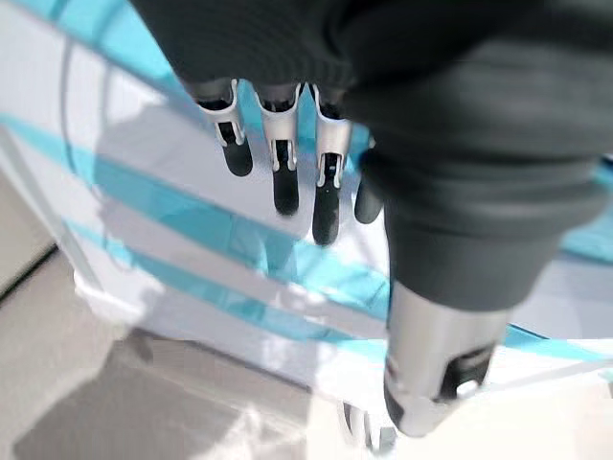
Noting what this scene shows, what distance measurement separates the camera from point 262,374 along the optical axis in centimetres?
63.5

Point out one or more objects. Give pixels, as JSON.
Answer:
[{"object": "blue fronts", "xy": [192, 216]}]

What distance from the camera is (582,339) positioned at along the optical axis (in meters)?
0.217

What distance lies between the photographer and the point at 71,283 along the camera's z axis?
61.5cm

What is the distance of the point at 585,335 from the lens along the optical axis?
21.4 cm

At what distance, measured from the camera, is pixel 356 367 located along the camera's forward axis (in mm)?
374

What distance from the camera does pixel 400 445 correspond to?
1.814ft

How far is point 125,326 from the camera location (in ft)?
1.967
